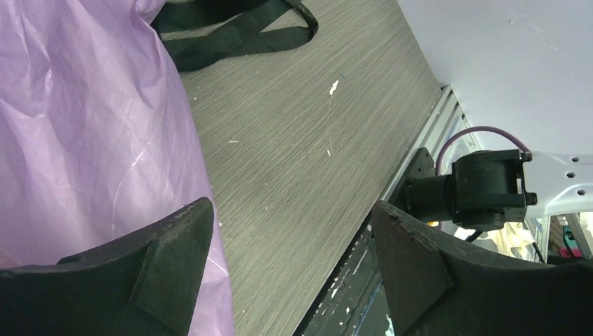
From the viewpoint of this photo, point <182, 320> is 0.108 m away.
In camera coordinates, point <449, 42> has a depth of 0.563 m.
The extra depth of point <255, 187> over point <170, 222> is 0.179 m.
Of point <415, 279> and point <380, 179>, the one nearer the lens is point <415, 279>.
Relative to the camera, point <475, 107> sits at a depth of 0.620 m.
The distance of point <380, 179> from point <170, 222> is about 0.346 m.
